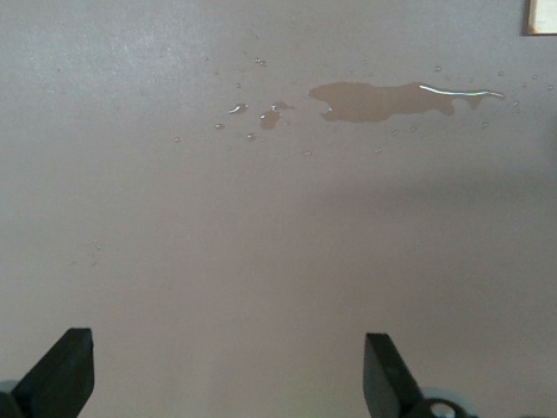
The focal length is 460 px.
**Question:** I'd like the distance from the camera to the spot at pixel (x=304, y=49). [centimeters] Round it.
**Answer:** Somewhere near 56 cm.

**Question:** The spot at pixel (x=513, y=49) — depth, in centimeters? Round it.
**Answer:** About 57 cm from the camera.

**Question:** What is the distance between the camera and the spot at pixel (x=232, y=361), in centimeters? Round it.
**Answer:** I'd say 68 cm.

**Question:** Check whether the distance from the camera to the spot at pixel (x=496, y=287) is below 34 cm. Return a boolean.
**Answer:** False

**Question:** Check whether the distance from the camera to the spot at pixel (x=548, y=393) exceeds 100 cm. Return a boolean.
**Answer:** False

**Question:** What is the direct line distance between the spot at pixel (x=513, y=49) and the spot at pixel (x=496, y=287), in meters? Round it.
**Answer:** About 0.32 m.

